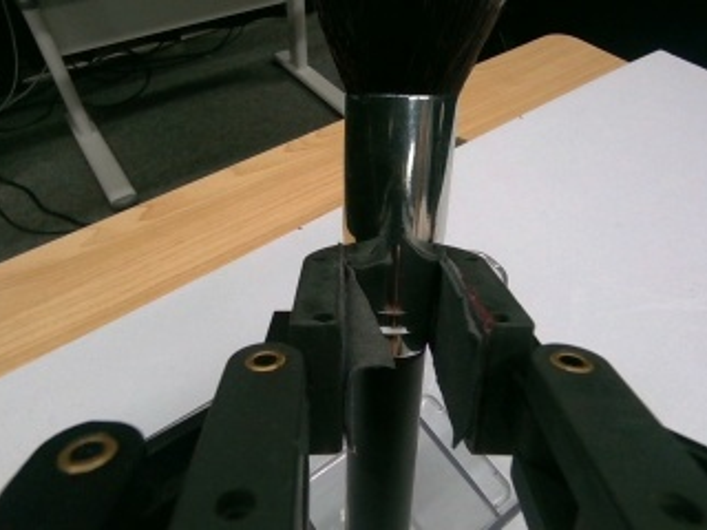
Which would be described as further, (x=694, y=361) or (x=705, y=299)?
(x=705, y=299)

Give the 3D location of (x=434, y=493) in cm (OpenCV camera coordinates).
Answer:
(3.3, 9.3, 19.6)

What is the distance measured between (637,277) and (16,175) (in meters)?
1.564

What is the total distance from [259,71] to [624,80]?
59.57 inches

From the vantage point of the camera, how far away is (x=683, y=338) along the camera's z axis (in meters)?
0.251

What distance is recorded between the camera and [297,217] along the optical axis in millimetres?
328

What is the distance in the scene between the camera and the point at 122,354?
236mm

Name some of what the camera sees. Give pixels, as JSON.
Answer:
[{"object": "makeup brush", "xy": [392, 166]}]

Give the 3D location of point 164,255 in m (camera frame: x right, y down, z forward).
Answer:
(-0.121, -0.006, 0.303)

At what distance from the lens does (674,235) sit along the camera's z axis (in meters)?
0.298

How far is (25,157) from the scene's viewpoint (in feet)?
4.533

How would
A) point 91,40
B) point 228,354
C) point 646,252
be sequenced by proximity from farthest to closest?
point 91,40, point 646,252, point 228,354

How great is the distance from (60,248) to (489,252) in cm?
26.9

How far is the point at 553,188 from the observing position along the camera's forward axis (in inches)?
12.61

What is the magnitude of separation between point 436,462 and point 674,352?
0.462ft

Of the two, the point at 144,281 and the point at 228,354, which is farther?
the point at 144,281

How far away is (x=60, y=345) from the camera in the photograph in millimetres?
260

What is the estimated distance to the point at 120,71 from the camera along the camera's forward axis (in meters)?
1.687
